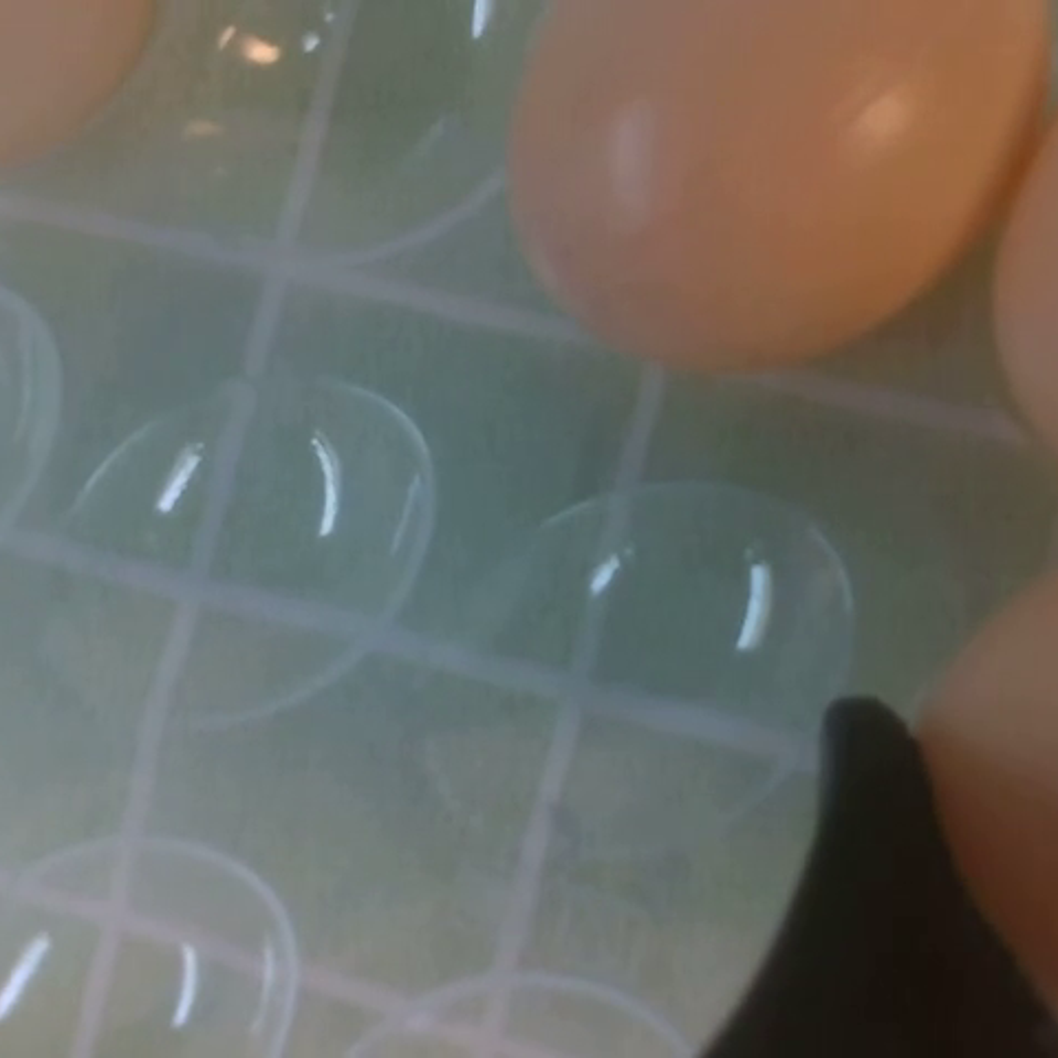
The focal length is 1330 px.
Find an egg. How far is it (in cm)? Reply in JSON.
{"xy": [741, 177], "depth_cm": 11.3}
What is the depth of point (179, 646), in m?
0.162
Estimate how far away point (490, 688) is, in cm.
15.3
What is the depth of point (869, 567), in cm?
14.5
